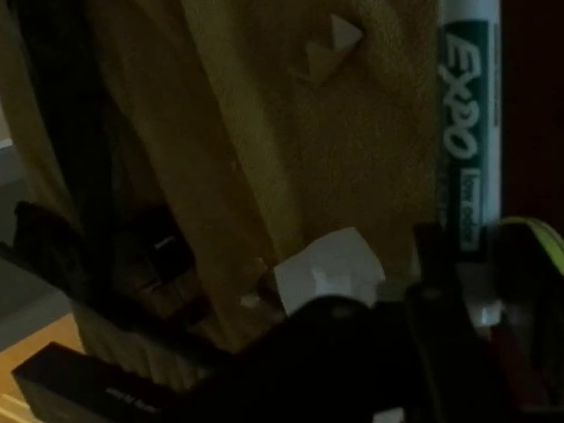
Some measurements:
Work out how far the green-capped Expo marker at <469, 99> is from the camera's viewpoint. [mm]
The depth is 161 millimetres.

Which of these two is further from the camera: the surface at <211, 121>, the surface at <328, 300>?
Probably the surface at <211, 121>.

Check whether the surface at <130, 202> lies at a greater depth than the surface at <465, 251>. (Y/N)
Y

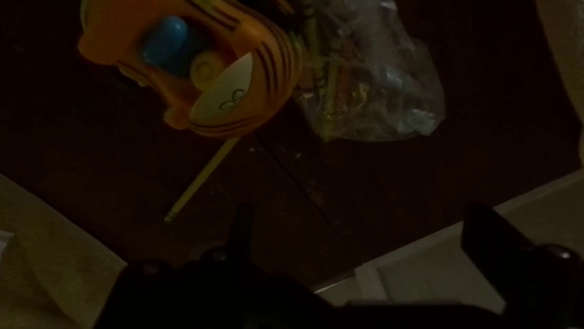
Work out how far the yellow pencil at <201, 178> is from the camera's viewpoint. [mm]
The depth is 309 millimetres.

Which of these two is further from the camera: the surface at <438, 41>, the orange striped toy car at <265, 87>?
Probably the surface at <438, 41>.

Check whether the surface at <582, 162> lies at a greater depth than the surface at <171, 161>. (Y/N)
Y

